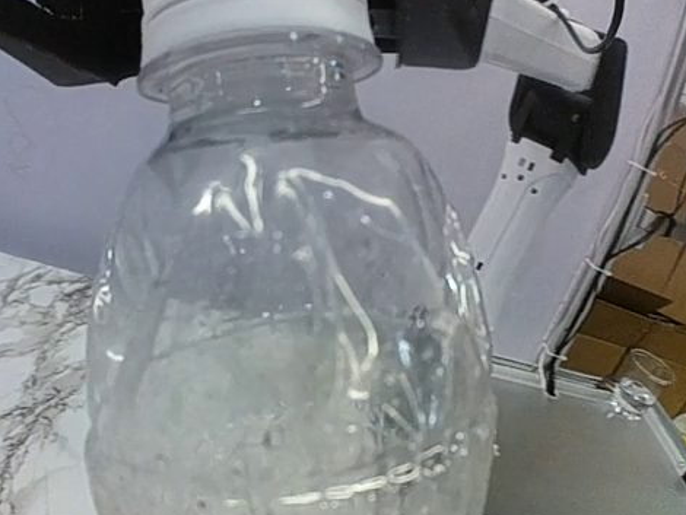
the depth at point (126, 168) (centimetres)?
64.5 centimetres.
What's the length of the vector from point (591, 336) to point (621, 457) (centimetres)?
162.1 centimetres.
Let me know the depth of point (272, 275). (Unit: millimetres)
66 millimetres.
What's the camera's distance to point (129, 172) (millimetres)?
646 millimetres.
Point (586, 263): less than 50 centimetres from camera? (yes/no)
No.
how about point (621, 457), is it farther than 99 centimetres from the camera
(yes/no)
No.
